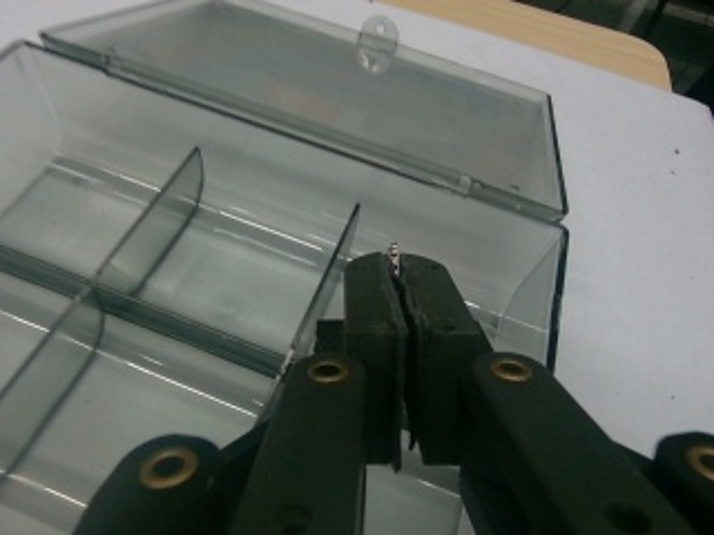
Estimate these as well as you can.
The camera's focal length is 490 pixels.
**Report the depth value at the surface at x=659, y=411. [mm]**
166 mm

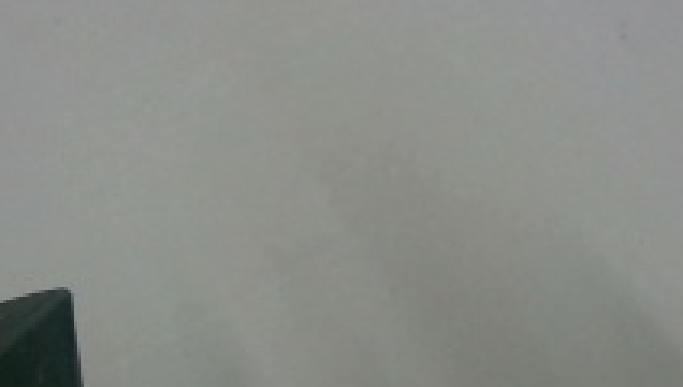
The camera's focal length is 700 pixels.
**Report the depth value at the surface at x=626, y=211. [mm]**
180 mm

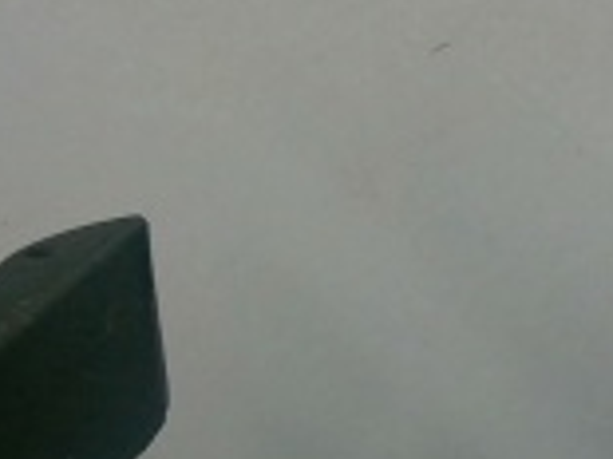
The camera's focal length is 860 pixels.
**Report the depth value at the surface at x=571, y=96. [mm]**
191 mm

